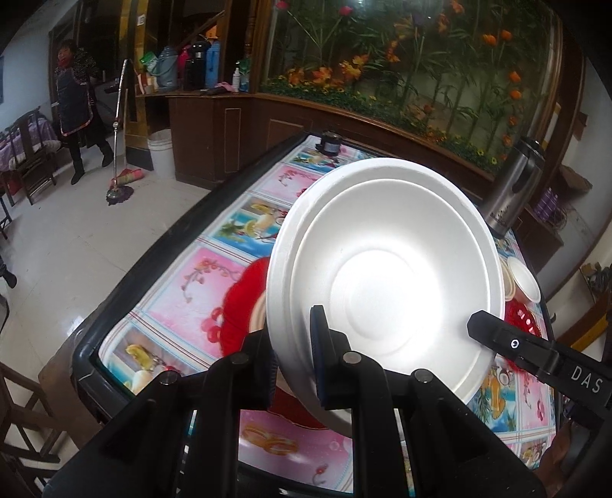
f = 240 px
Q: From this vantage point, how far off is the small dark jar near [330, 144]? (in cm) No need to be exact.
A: 57 cm
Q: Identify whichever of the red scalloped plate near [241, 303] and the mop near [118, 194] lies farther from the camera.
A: the mop
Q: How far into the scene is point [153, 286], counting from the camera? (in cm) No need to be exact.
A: 26 cm
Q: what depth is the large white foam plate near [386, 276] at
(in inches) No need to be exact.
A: 6 in
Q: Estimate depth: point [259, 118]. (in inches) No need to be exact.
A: 52 in
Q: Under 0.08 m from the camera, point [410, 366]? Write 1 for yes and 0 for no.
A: 0
